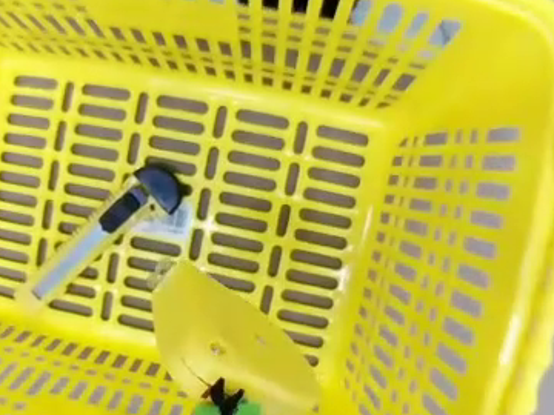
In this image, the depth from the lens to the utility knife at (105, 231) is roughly 35.6 centimetres.
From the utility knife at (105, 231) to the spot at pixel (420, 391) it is 22.4 centimetres.
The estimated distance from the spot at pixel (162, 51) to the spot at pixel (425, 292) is 19.8 centimetres.
